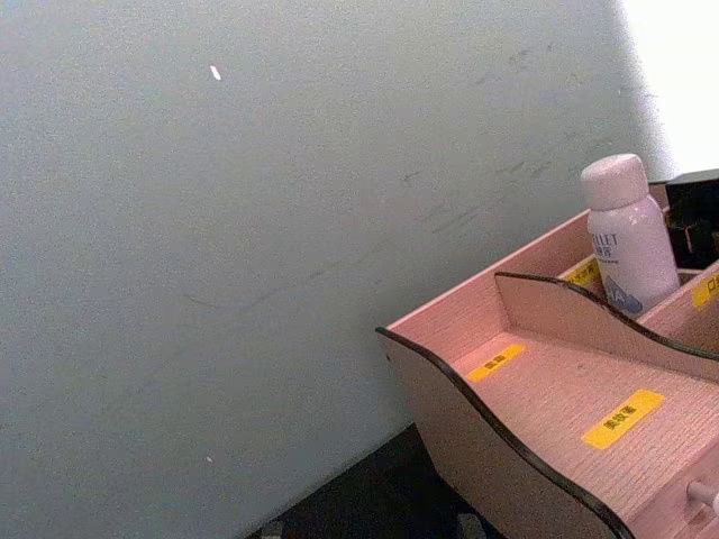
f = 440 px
Input: Distance between the point at column 389, row 158 and the point at column 0, row 381 please
Give it in mm.
Output: 389 mm
Input: From where this photo was taken, how far away is the point at column 260, row 486? Give it in mm.
Output: 449 mm
Input: How far back from the lens is the point at column 0, row 381? Give it in mm.
Output: 354 mm
